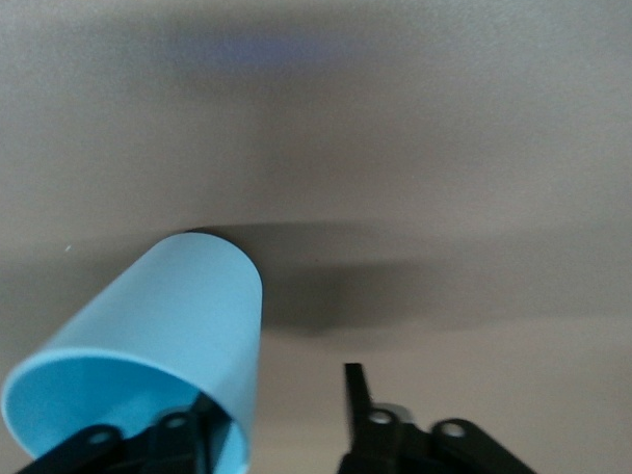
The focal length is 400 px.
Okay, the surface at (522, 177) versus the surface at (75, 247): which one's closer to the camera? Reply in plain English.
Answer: Between the surface at (522, 177) and the surface at (75, 247), the one that comes first in depth is the surface at (522, 177).
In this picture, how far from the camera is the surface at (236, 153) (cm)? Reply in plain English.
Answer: In camera coordinates, the surface at (236, 153) has a depth of 16.6 centimeters.
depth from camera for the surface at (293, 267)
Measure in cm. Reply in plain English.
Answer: The z-distance from the camera to the surface at (293, 267) is 19.1 centimeters.
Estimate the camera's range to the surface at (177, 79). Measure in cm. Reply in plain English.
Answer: The depth of the surface at (177, 79) is 15.3 centimeters.
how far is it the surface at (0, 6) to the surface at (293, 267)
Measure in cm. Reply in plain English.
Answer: The distance separating the surface at (0, 6) and the surface at (293, 267) is roughly 15.1 centimeters.
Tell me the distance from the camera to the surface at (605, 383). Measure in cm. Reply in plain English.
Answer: The depth of the surface at (605, 383) is 20.9 centimeters.
